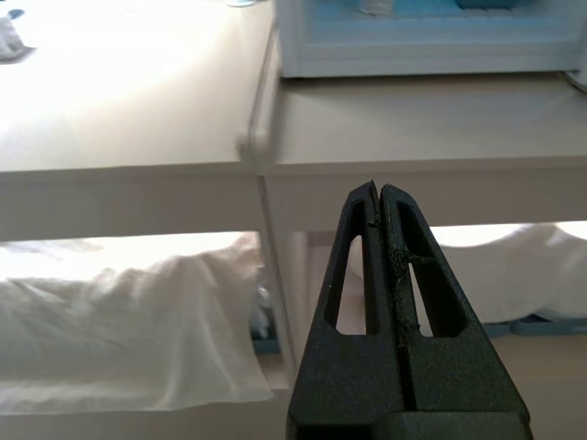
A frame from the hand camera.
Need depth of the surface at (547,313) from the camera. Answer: Approximately 76.8 cm
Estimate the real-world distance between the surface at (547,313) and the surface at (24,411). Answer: Approximately 94.6 cm
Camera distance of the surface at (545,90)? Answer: Approximately 50.6 cm
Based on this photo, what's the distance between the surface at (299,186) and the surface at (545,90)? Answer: Approximately 31.9 cm
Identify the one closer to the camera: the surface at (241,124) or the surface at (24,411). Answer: The surface at (241,124)
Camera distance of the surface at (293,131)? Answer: Approximately 48.0 cm
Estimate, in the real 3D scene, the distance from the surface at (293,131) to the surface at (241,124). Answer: Approximately 5.9 cm
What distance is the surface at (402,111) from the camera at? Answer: Approximately 49.2 cm
